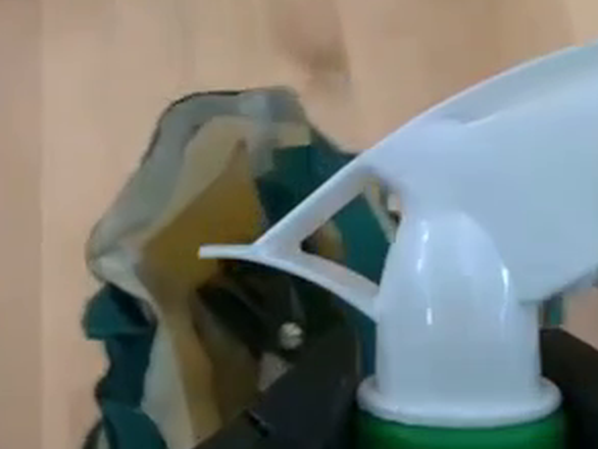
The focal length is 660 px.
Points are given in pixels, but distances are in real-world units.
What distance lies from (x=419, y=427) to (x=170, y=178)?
0.179m

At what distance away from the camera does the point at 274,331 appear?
12.28 inches

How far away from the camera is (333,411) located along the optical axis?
0.075 meters

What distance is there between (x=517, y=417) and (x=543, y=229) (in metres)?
0.023

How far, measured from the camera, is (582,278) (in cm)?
8.0

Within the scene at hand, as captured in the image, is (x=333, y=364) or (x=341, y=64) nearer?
(x=333, y=364)

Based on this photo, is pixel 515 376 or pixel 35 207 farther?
pixel 35 207

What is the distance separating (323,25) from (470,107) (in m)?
0.351

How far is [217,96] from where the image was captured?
243mm

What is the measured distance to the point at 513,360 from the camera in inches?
3.04

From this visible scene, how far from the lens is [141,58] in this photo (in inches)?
16.96

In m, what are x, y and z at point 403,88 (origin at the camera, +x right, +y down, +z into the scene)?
(0.063, -0.081, 0.394)

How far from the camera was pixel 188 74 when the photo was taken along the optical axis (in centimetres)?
42.1

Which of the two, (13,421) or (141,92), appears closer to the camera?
(13,421)

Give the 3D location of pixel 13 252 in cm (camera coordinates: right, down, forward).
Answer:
(-15.7, 1.6, 39.4)

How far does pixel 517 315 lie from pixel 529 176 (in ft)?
0.059

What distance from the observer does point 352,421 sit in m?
0.084

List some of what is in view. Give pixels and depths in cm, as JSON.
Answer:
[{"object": "sprayer", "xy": [562, 190], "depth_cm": 8.1}]
